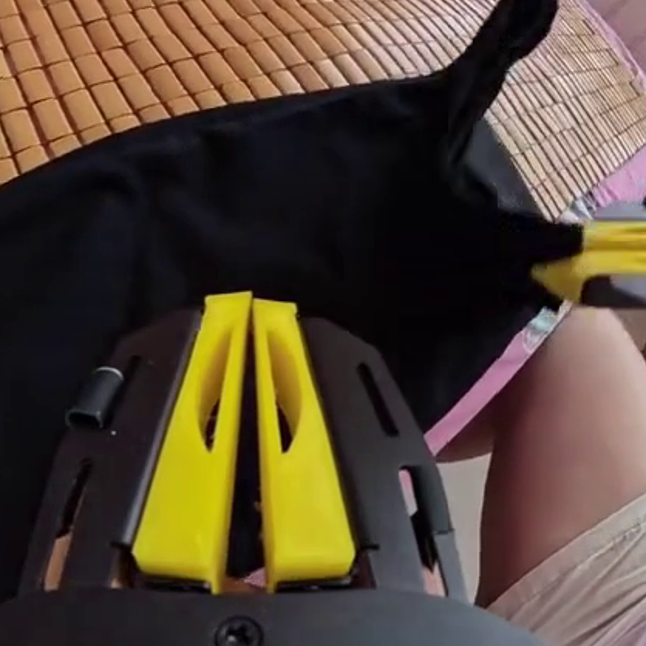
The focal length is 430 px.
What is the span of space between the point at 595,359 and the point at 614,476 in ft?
0.43

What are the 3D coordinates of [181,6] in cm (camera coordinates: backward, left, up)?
(-33.3, 12.8, 30.4)

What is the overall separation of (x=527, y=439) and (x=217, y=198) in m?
0.37

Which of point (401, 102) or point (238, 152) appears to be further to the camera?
point (401, 102)

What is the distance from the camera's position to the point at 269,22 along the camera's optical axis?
36.2cm

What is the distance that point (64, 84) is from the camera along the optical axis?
0.27m

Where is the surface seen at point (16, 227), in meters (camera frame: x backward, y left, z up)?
(-0.214, 0.184, 0.056)

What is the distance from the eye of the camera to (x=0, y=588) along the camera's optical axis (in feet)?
0.56

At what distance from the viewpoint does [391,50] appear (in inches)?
16.15

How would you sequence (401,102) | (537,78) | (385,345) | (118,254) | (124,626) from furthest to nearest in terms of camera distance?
1. (537,78)
2. (401,102)
3. (385,345)
4. (118,254)
5. (124,626)

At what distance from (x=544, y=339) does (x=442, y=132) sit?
0.807 feet

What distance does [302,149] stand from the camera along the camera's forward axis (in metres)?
0.32

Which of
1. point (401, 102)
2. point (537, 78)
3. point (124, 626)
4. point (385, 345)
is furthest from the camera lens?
point (537, 78)

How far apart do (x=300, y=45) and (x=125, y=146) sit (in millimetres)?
216

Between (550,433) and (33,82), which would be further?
(550,433)

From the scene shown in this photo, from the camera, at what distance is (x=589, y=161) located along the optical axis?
523 mm

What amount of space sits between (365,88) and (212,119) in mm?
156

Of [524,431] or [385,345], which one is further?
[524,431]

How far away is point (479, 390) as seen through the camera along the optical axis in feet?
1.20

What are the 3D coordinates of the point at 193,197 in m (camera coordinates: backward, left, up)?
(-0.272, 0.085, 0.084)

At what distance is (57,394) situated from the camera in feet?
0.68

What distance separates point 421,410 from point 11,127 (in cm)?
36.4

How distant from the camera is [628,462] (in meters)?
0.33
